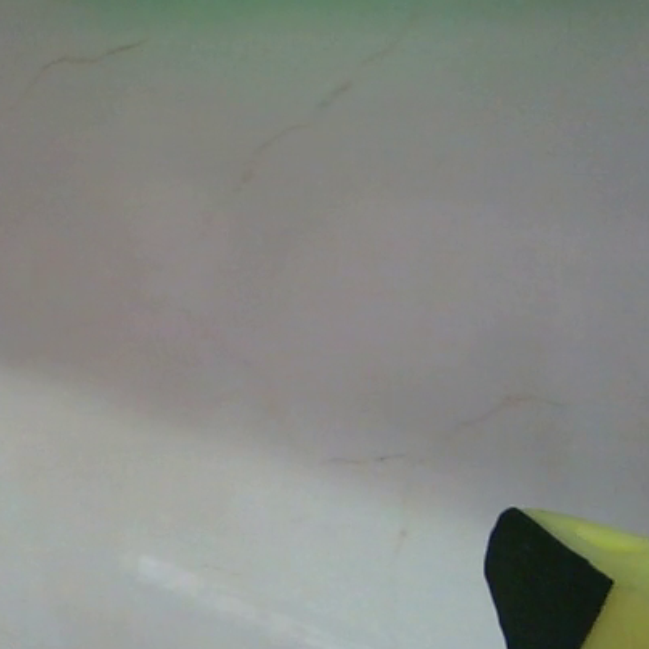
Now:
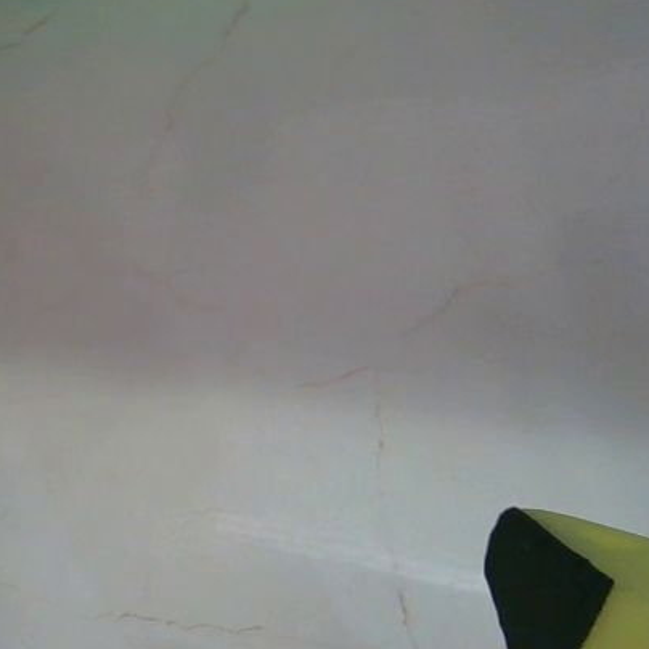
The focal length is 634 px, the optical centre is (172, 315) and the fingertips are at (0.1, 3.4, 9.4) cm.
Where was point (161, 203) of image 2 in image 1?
[219, 249]
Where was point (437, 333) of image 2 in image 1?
[478, 436]
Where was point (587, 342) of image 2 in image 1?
[625, 474]
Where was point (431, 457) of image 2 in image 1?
[451, 557]
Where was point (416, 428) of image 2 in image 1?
[441, 524]
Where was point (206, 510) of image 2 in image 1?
[201, 565]
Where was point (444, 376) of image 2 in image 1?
[478, 479]
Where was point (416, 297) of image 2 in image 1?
[464, 398]
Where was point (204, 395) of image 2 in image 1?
[225, 449]
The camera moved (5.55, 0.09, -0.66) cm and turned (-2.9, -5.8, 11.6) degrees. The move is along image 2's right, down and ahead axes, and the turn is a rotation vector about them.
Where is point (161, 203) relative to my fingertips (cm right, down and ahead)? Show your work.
Same point in image 1: (219, 249)
Lens distortion: small
Without the rotation = (219, 249) rotated by (2.9, 5.8, -11.6) degrees = (266, 201)
Shift in x = 266 - 161 = 105 px
Pixels from centre = 266 - 172 = 94 px
Depth = (focal length · move right - pixels from centre · move ahead) / shift = (634 · 5.55 - 94 · (-0.66)) / 105 = (3518.7 - (-62.04)) / 105 = 3580.74 / 105 = 34.1 cm
Right of the camera = (x - centre x) · depth / focal length = (161 - 172) · 34.1 / 634 = -0.6 cm
Down from the camera = (y - centre y) · depth / focal length = (203 - 315) · 34.1 / 634 = -6.0 cm
From the fingertips = (right, down, depth) - fingertips = (-0.6, -6.0, 34.1) - (0.1, 3.4, 9.4) = (-0.7, -9.4, 24.7) cm
Would the fingertips close on that exact spot? no
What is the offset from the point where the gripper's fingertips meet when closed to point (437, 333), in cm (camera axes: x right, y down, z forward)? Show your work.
Same point in image 1: (478, 436)
Lens distortion: small
Without the rotation = (478, 436) rotated by (2.9, 5.8, -11.6) degrees = (575, 336)
Shift in x = 575 - 437 = 138 px
Pixels from centre = 575 - 172 = 403 px
Depth = (focal length · move right - pixels from centre · move ahead) / shift = (634 · 5.55 - 403 · (-0.66)) / 138 = (3518.7 - (-265.98)) / 138 = 3784.68 / 138 = 27.4 cm
Right of the camera = (x - centre x) · depth / focal length = (437 - 172) · 27.4 / 634 = 11.5 cm
Down from the camera = (y - centre y) · depth / focal length = (333 - 315) · 27.4 / 634 = 0.8 cm
From the fingertips = (right, down, depth) - fingertips = (11.5, 0.8, 27.4) - (0.1, 3.4, 9.4) = (11.4, -2.6, 18.0) cm
Would the fingertips close on that exact spot? no
